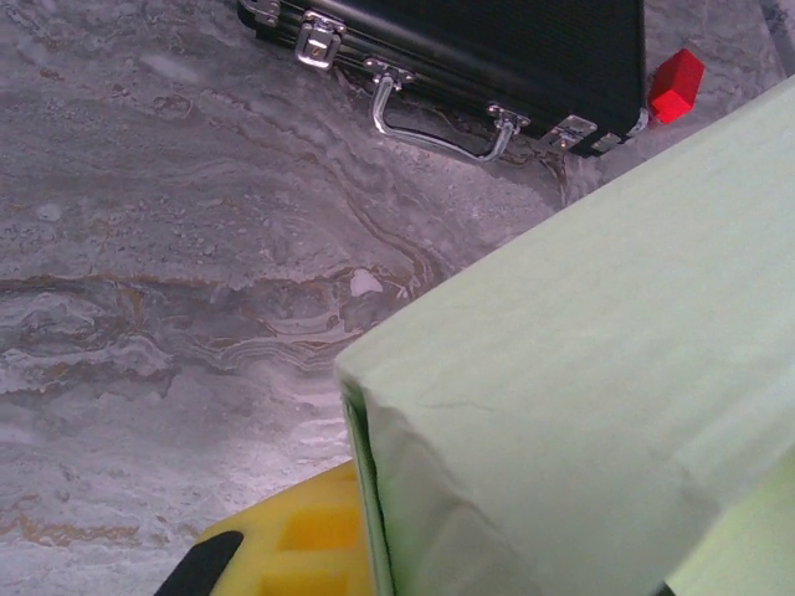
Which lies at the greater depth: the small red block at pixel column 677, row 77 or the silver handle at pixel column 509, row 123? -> small red block
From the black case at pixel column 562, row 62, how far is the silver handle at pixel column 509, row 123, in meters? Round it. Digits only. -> 0.05
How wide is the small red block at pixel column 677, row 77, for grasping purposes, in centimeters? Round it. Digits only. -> 4
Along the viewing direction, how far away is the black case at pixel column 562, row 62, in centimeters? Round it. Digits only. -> 34
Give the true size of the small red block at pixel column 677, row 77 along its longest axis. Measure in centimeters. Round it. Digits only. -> 7
